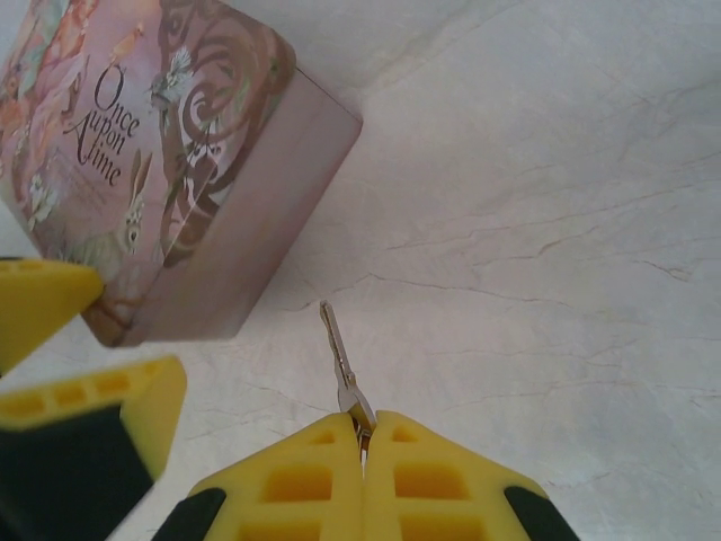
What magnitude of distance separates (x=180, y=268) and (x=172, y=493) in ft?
0.606

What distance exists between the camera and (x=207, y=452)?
0.972ft

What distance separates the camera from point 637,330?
187mm

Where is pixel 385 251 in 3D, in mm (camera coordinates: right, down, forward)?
(17, -11, 249)

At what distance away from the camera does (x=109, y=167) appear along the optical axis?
0.243 meters

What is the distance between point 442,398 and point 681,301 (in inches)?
4.43

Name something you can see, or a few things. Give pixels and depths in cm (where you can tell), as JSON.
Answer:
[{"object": "pink tin", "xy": [170, 148], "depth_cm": 21.9}, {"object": "key", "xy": [340, 365]}]

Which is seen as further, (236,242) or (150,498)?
(150,498)

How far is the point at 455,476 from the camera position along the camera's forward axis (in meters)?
0.069

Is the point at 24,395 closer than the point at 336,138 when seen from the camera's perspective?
Yes

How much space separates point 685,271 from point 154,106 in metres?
0.260

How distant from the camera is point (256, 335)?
0.943 feet

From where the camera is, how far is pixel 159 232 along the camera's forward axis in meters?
0.217

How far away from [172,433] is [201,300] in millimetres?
101

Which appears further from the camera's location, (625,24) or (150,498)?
(150,498)

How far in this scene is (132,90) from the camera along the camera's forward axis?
0.240 meters

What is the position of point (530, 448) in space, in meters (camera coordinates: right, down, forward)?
(0.080, 0.081, 0.202)

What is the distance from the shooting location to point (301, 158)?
23.7cm
